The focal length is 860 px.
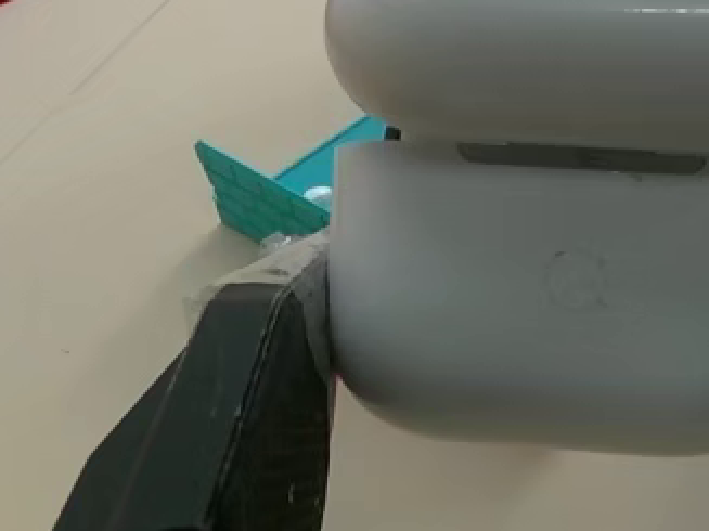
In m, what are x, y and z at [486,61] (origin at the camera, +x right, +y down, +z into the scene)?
(0.012, -0.019, 0.077)

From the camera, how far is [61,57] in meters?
0.450

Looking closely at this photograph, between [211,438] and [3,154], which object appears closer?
[211,438]

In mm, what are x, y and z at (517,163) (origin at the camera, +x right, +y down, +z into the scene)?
(16, -10, 86)

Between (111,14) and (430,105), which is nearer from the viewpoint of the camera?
(430,105)

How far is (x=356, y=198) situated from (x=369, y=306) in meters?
0.012

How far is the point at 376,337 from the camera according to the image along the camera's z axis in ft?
0.290

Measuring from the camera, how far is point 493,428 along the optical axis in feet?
0.292

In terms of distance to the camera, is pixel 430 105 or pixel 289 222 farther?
pixel 289 222

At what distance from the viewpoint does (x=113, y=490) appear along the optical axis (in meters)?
0.065

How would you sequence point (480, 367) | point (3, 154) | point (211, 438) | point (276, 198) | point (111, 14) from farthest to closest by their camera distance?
point (111, 14) → point (3, 154) → point (276, 198) → point (480, 367) → point (211, 438)

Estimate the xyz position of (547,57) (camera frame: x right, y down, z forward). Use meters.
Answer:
(0.017, -0.019, 0.076)

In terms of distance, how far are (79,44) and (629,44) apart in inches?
16.91

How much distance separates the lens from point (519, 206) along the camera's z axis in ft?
0.279

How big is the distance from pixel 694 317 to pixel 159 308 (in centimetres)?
23.0

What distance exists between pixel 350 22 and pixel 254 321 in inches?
1.16

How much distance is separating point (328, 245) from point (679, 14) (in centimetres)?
4.5

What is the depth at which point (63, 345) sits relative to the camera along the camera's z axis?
286 mm

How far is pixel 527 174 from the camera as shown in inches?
3.35

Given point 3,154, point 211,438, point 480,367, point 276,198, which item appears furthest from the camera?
point 3,154

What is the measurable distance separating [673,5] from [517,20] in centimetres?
1.4

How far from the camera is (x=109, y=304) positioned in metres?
0.297

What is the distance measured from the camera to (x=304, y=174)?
1.054ft
